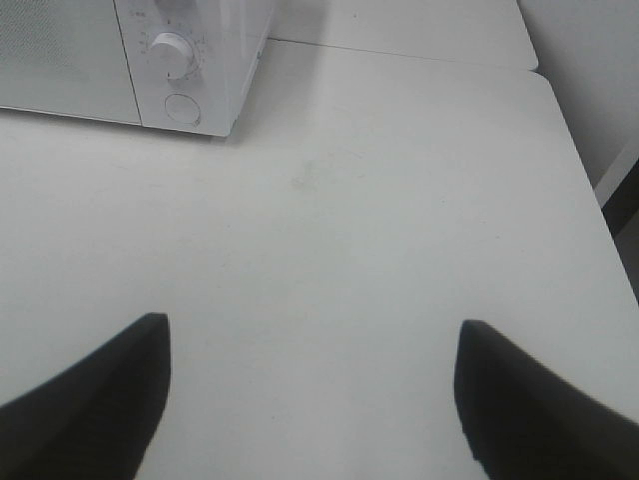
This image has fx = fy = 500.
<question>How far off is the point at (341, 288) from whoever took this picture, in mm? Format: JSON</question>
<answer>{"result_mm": 415}</answer>
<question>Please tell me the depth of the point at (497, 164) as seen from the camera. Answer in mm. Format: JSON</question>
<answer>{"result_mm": 535}</answer>
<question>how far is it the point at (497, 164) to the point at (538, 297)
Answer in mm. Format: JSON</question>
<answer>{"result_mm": 168}</answer>
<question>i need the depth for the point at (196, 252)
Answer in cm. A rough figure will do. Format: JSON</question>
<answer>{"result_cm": 43}</answer>
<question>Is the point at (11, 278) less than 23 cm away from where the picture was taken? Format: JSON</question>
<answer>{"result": false}</answer>
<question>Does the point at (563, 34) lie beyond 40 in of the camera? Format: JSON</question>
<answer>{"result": false}</answer>
